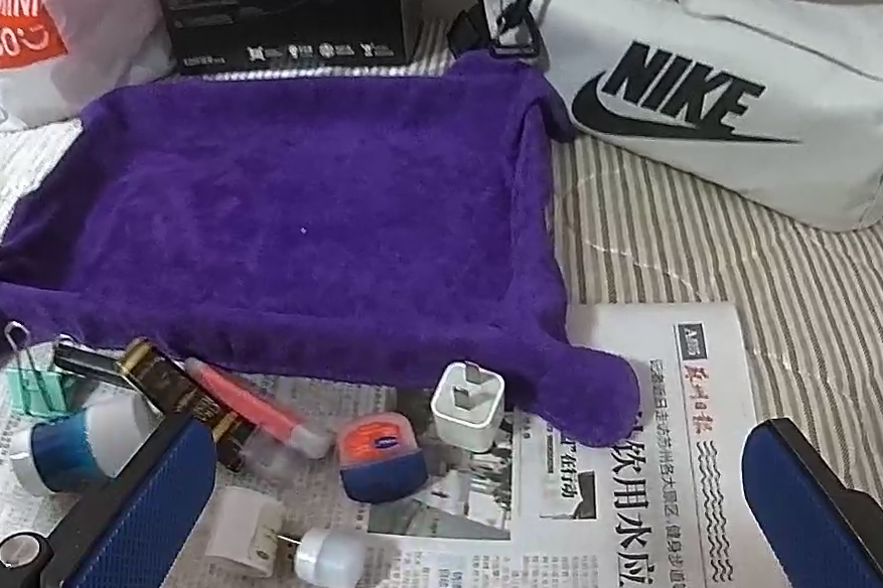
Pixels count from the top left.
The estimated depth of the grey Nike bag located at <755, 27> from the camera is 30.3 cm.
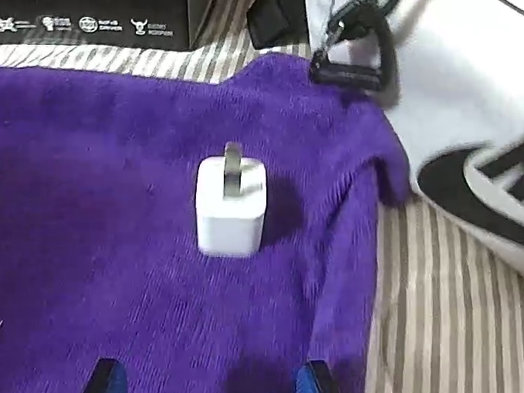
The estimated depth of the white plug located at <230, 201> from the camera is 17.4 cm.
